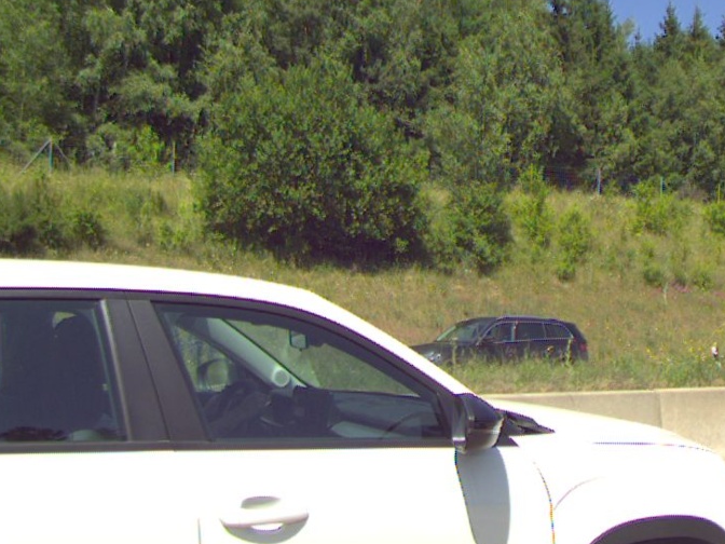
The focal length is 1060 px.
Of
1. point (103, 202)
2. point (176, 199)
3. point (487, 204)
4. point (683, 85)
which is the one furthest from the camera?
point (683, 85)

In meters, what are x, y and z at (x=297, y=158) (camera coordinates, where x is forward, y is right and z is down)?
(37.39, -2.30, -3.82)

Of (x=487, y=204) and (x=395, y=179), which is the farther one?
(x=487, y=204)

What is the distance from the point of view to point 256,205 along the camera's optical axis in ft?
123

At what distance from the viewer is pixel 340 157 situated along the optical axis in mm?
38744

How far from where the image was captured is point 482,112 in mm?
44109

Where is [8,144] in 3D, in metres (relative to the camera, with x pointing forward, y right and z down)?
(42.43, -14.06, -4.86)

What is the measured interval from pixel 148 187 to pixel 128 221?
11.1 ft

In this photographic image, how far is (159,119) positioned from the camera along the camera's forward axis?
4806cm

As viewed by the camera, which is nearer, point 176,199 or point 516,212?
point 176,199

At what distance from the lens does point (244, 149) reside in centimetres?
3785

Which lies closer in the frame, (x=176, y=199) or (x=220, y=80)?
(x=176, y=199)

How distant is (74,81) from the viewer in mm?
47577

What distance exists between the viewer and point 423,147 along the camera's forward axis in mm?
46418

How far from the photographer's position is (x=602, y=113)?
62963 mm

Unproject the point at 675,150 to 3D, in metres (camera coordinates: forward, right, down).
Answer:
(69.07, 20.39, -7.61)

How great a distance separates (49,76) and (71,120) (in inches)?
102

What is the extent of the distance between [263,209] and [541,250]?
12.7 m

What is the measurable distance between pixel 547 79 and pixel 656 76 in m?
15.5

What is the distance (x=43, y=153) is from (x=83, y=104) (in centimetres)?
877

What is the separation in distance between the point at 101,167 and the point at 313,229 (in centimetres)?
861

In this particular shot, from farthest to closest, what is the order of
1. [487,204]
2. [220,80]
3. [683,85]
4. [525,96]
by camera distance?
[683,85]
[525,96]
[220,80]
[487,204]

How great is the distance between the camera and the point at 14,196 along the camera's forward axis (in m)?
32.7
